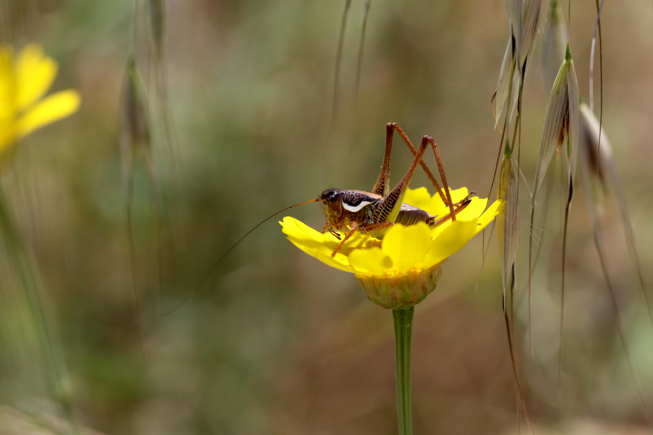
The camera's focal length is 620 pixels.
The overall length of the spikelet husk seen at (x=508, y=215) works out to 2.4 cm.
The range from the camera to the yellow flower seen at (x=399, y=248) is 10.3 cm.
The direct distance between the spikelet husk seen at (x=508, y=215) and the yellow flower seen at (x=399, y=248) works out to 1.8 cm.
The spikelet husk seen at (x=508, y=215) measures 0.4 cm across.
